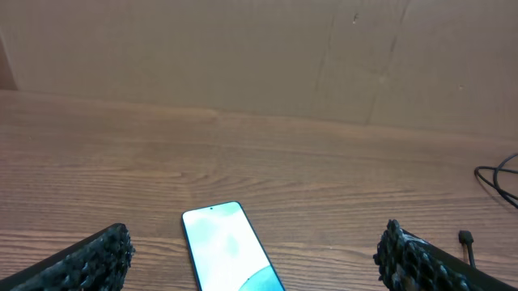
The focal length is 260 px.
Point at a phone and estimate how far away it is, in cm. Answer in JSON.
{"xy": [232, 267], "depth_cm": 26.2}
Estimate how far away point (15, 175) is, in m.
0.35
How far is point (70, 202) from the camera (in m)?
0.32
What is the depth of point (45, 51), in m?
0.54
